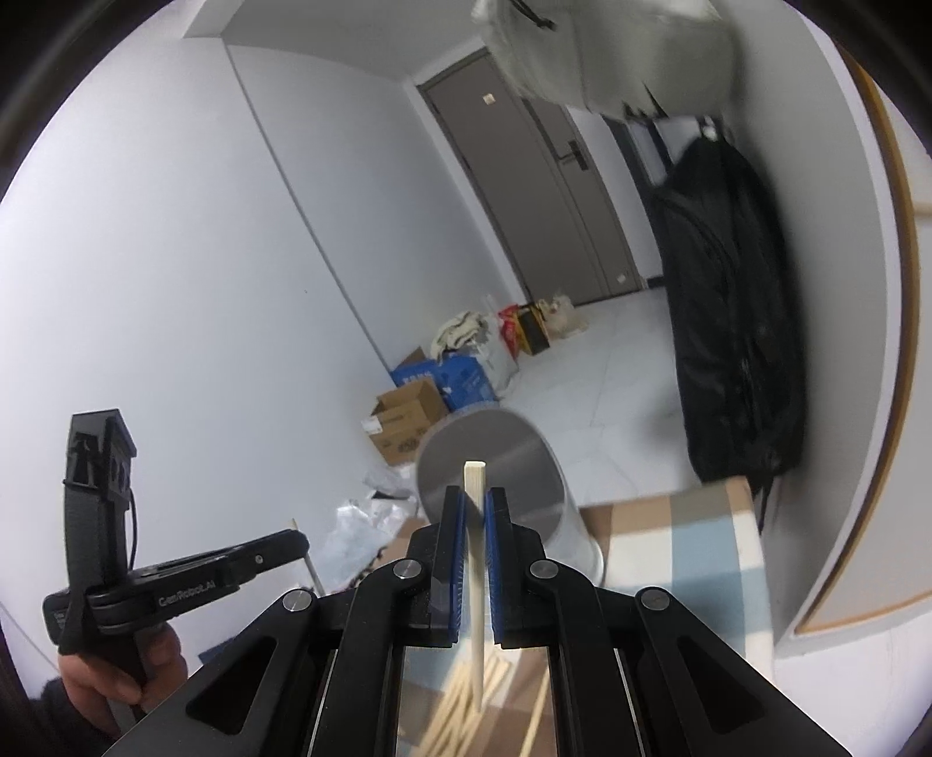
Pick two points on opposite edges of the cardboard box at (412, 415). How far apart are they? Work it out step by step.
Real size ≈ 29.6 cm
Edges: (373, 443), (440, 397)
Size in pixels = √((440 − 373)² + (443 − 397)²) = 81 px
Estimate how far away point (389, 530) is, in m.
1.120
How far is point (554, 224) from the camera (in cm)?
217.0
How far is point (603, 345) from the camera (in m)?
1.711
